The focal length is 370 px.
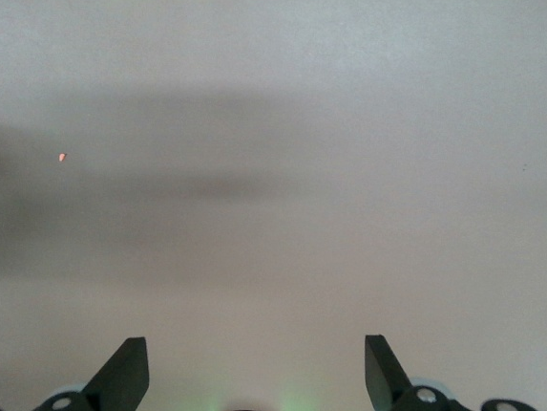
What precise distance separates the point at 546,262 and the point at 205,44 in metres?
0.593

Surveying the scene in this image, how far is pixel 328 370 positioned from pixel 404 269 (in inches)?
9.26

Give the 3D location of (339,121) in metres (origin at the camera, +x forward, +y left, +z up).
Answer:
(0.498, -0.089, 0.113)

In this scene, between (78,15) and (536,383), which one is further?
(536,383)

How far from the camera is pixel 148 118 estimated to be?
50.9cm

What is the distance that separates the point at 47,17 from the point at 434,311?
70.0 cm

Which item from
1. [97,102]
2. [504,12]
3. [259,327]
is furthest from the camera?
[259,327]

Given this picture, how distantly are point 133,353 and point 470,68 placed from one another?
503mm

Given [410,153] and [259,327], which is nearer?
[410,153]

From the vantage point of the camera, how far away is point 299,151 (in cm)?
51.6

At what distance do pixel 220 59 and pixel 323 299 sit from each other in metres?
0.392

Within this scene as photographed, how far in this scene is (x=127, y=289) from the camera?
0.612m

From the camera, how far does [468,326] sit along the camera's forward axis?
0.606 meters

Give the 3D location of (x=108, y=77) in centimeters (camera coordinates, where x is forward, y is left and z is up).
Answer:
(49.3, 21.9, 16.9)

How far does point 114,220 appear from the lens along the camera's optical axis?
0.568 metres

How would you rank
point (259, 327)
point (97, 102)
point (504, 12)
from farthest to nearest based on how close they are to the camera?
point (259, 327) > point (97, 102) > point (504, 12)

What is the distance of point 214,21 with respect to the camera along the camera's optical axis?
0.462 metres

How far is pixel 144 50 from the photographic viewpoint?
478 millimetres

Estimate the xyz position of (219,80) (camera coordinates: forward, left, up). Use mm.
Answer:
(487, 71, 164)

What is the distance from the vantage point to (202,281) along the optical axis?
0.599m

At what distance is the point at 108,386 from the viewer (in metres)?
0.116

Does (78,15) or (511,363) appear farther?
(511,363)

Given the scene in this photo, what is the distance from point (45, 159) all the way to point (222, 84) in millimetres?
284
